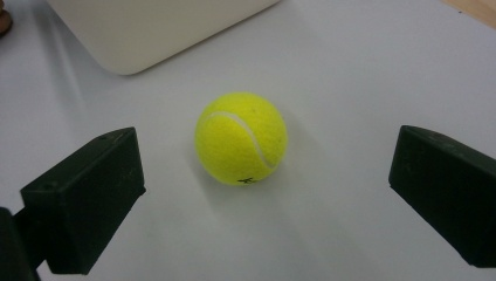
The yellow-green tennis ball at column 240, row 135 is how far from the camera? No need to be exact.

6 in

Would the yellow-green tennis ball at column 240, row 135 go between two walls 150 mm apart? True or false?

True

